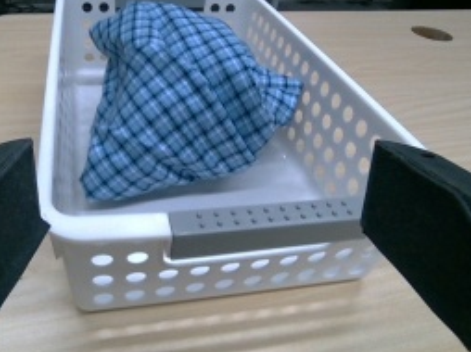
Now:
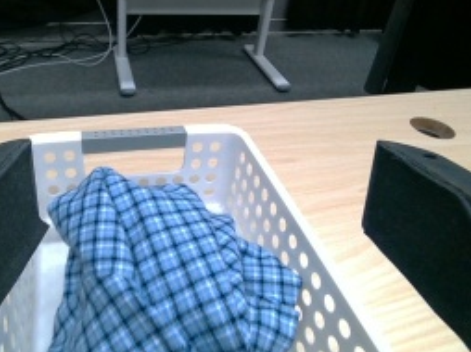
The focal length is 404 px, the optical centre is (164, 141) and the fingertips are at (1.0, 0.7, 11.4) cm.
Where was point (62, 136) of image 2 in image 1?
out of view
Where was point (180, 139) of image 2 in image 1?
[200, 0]
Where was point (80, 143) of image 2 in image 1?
out of view
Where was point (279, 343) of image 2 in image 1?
[282, 110]
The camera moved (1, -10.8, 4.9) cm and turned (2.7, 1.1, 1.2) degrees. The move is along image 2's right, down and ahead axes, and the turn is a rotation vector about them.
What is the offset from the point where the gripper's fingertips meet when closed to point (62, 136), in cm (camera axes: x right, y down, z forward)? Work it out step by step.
In image 1: out of view, so can't triangulate
Depth ≈ 29.7 cm
Right of the camera = (x - centre x) * depth / focal length = (62 - 164) * 29.7 / 404 = -7.5 cm
Down from the camera = (y - centre y) * depth / focal length = (136 - 141) * 29.7 / 404 = -0.4 cm
From the fingertips = (right, down, depth) - fingertips = (-7.5, -0.4, 29.7) - (1.0, 0.7, 11.4) = (-8.5, -1.1, 18.3) cm
Between the fingers? no
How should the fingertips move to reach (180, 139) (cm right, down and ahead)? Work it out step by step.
In image 1: (200, 0)
Lens distortion: small
Corrected for the turn = (200, 0) rotated by (-2.7, -1.1, -1.2) degrees = (189, 21)
Parallax in y = 21 - 139 = -118 px
Pixels from centre = 21 - 141 = -120 px
Depth = (focal length * move down - pixels from centre * move ahead) / parallax = (404 * (-10.8) - (-120) * 4.9) / (-118) = (-4363.2 - (-588)) / (-118) = -3775.2 / (-118) = 32.0 cm
Right of the camera = (x - centre x) * depth / focal length = (180 - 164) * 32.0 / 404 = 1.3 cm
Down from the camera = (y - centre y) * depth / focal length = (139 - 141) * 32.0 / 404 = -0.2 cm
From the fingertips = (right, down, depth) - fingertips = (1.3, -0.2, 32.0) - (1.0, 0.7, 11.4) = (0.3, -0.9, 20.6) cm
Between the fingers? no
